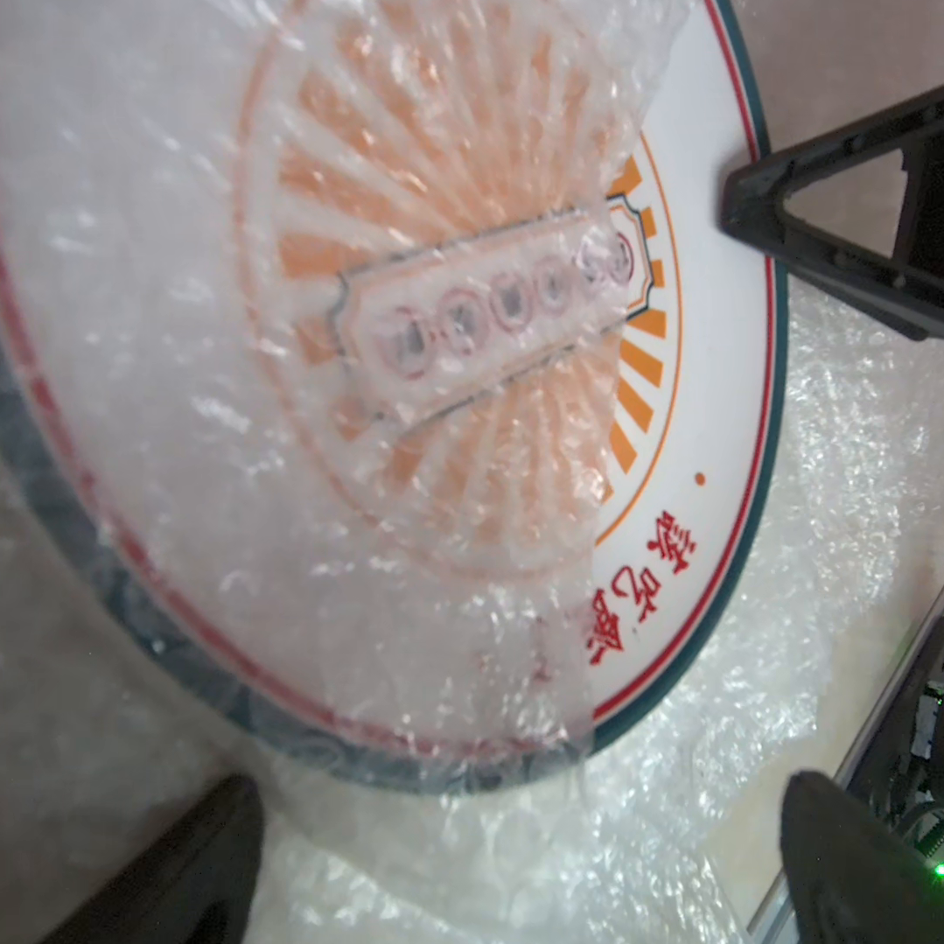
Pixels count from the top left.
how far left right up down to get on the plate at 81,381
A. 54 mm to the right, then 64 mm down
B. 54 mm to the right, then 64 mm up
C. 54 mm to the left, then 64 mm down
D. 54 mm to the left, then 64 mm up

D. 54 mm to the left, then 64 mm up

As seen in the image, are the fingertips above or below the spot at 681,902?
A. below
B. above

B. above

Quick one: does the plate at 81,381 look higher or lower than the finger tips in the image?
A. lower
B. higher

B. higher

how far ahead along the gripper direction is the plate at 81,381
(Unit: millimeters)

8 mm.

